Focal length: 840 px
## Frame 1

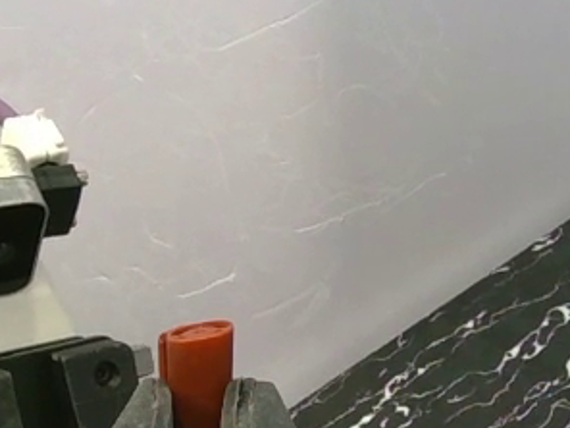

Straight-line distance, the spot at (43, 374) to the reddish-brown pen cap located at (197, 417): 11.6 centimeters.
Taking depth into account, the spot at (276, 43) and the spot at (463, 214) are 27.1 centimeters apart.
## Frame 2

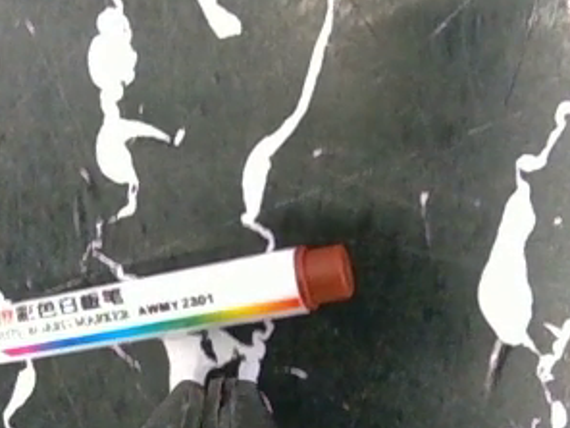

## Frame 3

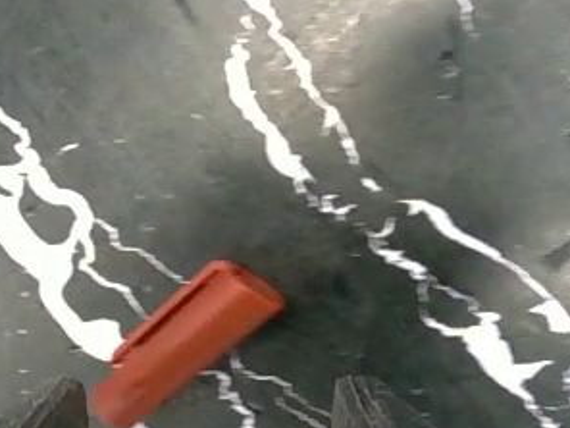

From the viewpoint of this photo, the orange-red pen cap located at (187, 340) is 15.3 centimeters away.
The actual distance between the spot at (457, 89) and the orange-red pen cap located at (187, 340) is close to 6.5 centimeters.
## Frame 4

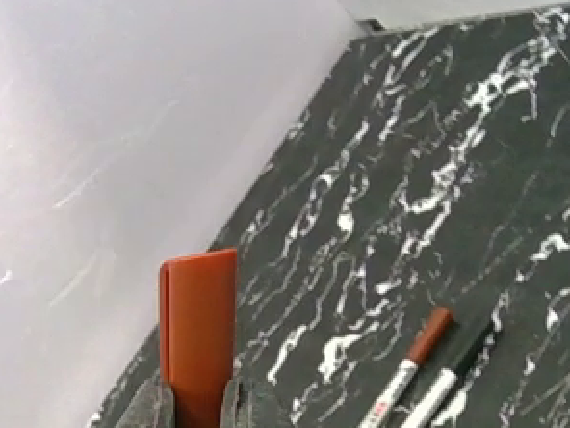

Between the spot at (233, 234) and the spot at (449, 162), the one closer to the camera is the spot at (449, 162).
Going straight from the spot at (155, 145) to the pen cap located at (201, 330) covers 71.2 centimeters.
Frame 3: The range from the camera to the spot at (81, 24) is 15.5 centimeters.
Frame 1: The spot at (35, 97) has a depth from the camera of 68.5 centimeters.
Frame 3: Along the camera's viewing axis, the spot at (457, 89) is 14.6 centimeters out.
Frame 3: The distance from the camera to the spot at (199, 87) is 15.3 centimeters.
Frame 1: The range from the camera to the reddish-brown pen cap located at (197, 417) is 13.3 centimeters.
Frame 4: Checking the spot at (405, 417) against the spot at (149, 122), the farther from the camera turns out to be the spot at (149, 122).
